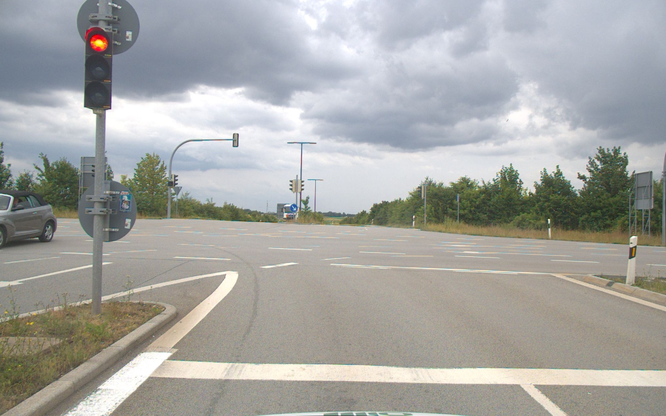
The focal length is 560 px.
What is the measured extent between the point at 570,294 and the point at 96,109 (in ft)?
27.8

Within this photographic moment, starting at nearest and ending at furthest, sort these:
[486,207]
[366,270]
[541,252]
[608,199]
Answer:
[366,270] → [541,252] → [608,199] → [486,207]

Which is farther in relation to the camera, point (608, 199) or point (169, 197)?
point (169, 197)

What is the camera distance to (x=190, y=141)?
4385 cm

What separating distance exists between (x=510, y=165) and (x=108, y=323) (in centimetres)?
4445

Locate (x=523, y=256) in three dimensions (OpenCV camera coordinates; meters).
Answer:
(6.05, 1.60, 18.30)

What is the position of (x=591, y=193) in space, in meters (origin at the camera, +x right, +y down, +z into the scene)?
(19.02, -0.82, 42.12)

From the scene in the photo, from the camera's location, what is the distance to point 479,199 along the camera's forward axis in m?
47.2

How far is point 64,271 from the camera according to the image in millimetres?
11214

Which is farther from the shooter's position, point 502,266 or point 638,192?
point 638,192

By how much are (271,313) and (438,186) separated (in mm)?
44649

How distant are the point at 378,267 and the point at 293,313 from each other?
6066mm

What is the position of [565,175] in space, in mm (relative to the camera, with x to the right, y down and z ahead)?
(18436, -2224, 45480)

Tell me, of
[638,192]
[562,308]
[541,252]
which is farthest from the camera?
[638,192]

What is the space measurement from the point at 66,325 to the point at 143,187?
44.7 metres

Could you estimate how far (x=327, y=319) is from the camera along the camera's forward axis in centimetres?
750

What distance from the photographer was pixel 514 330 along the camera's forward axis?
7068 millimetres

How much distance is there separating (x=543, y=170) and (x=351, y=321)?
41673 mm

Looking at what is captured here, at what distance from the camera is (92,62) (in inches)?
256

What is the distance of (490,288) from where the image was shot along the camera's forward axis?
10.8m

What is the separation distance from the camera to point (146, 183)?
4945 centimetres

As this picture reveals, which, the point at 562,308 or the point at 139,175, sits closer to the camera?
the point at 562,308

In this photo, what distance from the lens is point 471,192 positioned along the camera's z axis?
47708mm
